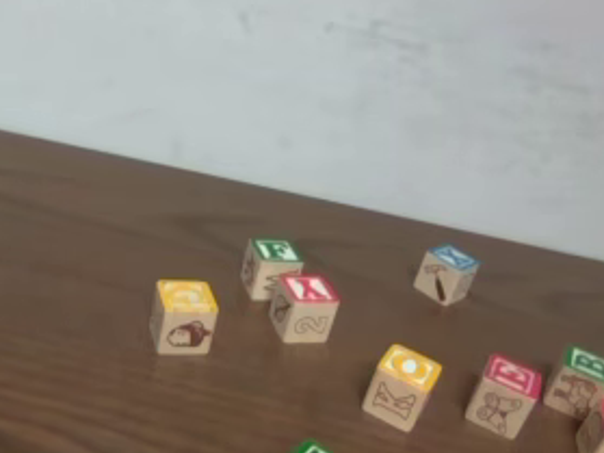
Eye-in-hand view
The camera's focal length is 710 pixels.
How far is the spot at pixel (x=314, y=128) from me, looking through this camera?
60.5 cm
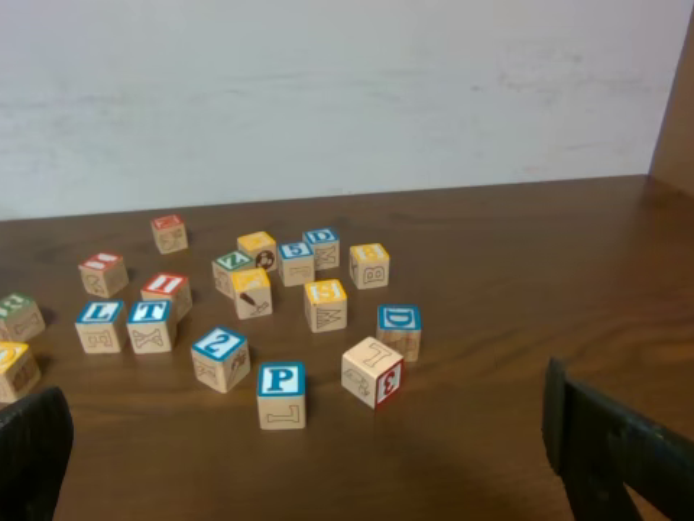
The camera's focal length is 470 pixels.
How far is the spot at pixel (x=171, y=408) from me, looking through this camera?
31.2 cm
